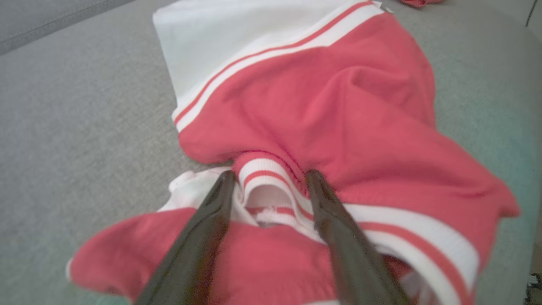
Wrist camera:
Q: Taking 6 inches as the threshold, is the surface at x=240, y=119 beyond it from the camera?
A: No
Q: Can you tell how far the surface at x=439, y=123 is from the camera? Round it. Spell it out.
A: Six inches
Q: Less than 7 inches between the lens and the surface at x=380, y=153?
A: Yes
